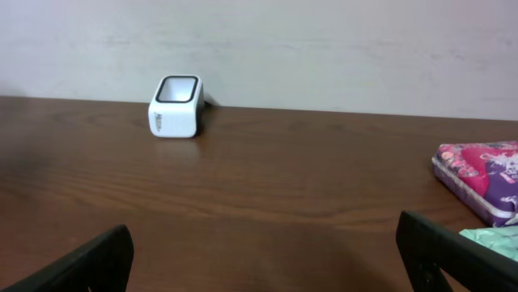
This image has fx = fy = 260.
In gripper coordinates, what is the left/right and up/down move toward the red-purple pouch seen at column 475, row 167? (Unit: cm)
27.7 cm right / 9.2 cm down.
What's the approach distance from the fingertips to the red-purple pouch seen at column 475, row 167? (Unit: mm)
Approximately 219 mm.
